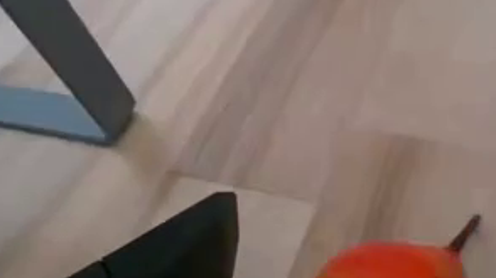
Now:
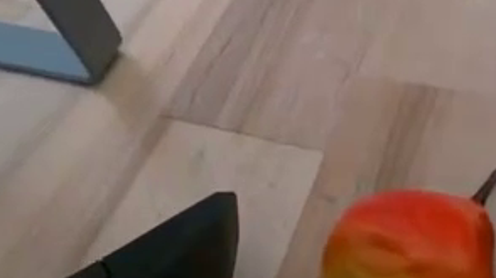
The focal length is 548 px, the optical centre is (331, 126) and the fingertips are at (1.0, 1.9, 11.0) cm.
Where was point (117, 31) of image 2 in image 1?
[129, 93]
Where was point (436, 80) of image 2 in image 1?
[421, 131]
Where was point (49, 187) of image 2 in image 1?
[71, 240]
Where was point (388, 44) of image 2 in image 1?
[379, 98]
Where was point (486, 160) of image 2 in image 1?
[466, 207]
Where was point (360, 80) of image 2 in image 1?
[351, 133]
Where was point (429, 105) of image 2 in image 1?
[414, 156]
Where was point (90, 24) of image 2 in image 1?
[103, 87]
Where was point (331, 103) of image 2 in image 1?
[324, 156]
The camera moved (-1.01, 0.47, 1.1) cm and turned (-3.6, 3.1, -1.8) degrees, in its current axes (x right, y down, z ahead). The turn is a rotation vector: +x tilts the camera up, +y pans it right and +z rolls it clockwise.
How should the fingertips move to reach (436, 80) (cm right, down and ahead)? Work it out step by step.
Match in image 1: (421, 131)
Lens distortion: small
Corrected for the turn = (421, 131) rotated by (3.6, -3.1, 1.8) degrees = (391, 99)
Disparity in x = 391 − 436 = -45 px
Pixels from centre = 391 − 331 = 60 px
Depth = (focal length × move right − pixels from centre × move ahead) ÷ disparity = (548 × (-1.01) − 60 × 1.1) ÷ (-45) = (-553.48 − 66) ÷ (-45) = -619.48 ÷ (-45) = 13.8 cm
Right of the camera = (x − centre x) × depth ÷ focal length = (436 − 331) × 13.8 ÷ 548 = 2.6 cm
Down from the camera = (y − centre y) × depth ÷ focal length = (80 − 126) × 13.8 ÷ 548 = -1.2 cm
From the fingertips = (right, down, depth) − fingertips = (2.6, -1.2, 13.8) − (1.0, 1.9, 11.0) = (1.6, -3.1, 2.8) cm
Would closing now pinch that exact spot? no
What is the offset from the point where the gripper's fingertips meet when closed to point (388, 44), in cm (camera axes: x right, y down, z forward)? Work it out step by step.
Match in image 1: (379, 98)
Lens distortion: small
Corrected for the turn = (379, 98) rotated by (3.6, -3.1, 1.8) degrees = (351, 65)
Disparity in x = 351 − 388 = -37 px
Pixels from centre = 351 − 331 = 20 px
Depth = (focal length × move right − pixels from centre × move ahead) ÷ disparity = (548 × (-1.01) − 20 × 1.1) ÷ (-37) = (-553.48 − 22) ÷ (-37) = -575.48 ÷ (-37) = 15.6 cm
Right of the camera = (x − centre x) × depth ÷ focal length = (388 − 331) × 15.6 ÷ 548 = 1.6 cm
Down from the camera = (y − centre y) × depth ÷ focal length = (44 − 126) × 15.6 ÷ 548 = -2.3 cm
From the fingertips = (right, down, depth) − fingertips = (1.6, -2.3, 15.6) − (1.0, 1.9, 11.0) = (0.6, -4.2, 4.6) cm
Would closing now pinch that exact spot? no
